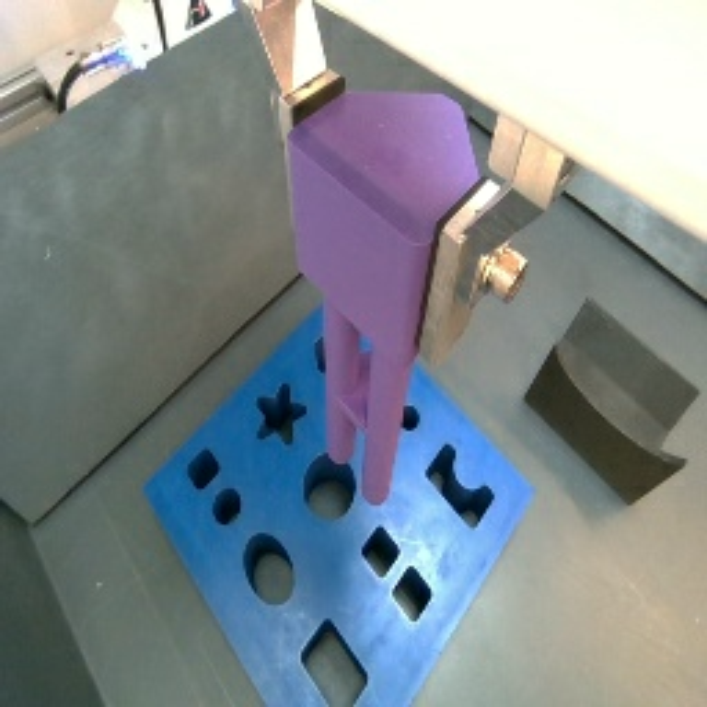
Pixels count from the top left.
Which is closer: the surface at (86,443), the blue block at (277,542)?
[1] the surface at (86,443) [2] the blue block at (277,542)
[2] the blue block at (277,542)
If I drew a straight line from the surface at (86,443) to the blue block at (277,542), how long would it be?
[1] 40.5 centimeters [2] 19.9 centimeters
[2] 19.9 centimeters
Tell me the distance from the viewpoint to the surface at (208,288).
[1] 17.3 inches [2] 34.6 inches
[1] 17.3 inches
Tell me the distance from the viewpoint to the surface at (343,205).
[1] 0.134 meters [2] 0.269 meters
[1] 0.134 meters
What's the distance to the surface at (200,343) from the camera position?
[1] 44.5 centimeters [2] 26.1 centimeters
[1] 44.5 centimeters
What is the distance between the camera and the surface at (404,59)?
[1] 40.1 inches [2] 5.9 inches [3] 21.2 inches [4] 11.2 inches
[3] 21.2 inches
